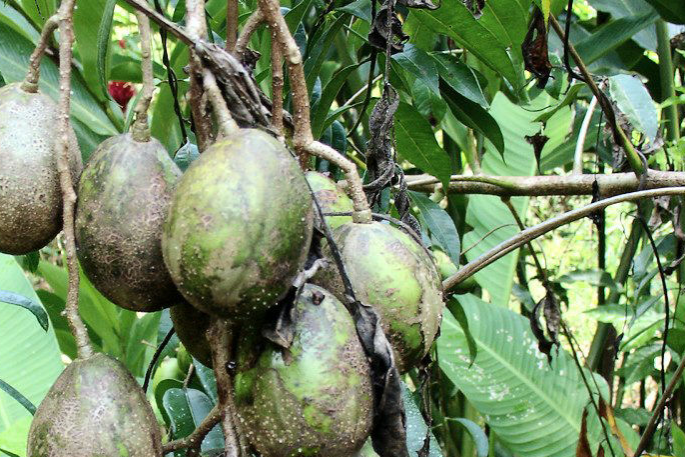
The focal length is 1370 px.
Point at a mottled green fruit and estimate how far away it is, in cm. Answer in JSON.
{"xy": [239, 225], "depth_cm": 47.6}
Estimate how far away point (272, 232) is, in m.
0.483
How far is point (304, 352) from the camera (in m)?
0.500
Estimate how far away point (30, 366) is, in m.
1.098
